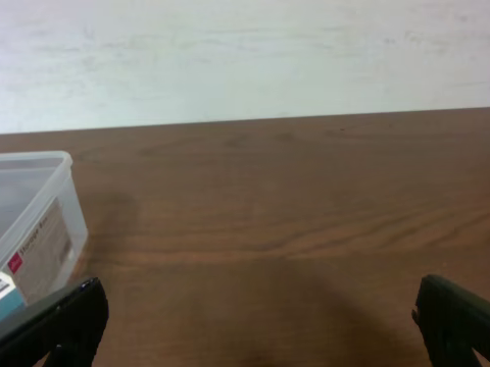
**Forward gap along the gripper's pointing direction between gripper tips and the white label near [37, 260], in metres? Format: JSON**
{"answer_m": 0.136}

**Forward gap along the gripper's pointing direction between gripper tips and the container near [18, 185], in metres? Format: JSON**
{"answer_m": 0.218}

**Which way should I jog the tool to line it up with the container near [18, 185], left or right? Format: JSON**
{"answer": "left"}

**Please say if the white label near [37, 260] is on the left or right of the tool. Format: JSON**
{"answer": "left"}

